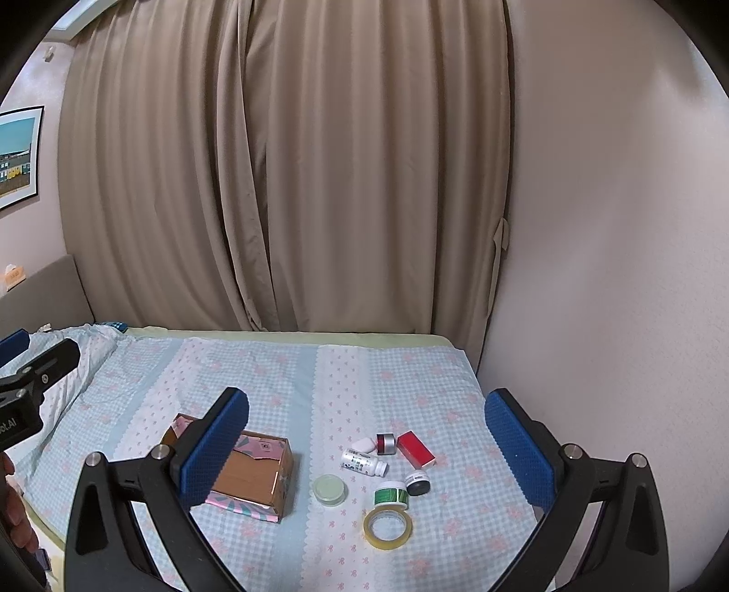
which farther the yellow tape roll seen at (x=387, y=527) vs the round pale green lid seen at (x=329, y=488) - The round pale green lid.
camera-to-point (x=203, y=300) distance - 102.5 centimeters.
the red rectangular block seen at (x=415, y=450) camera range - 57.3 centimeters.
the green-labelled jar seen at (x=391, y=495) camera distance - 46.2 centimeters.
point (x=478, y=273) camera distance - 99.4 centimeters.
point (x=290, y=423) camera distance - 68.1 centimeters.
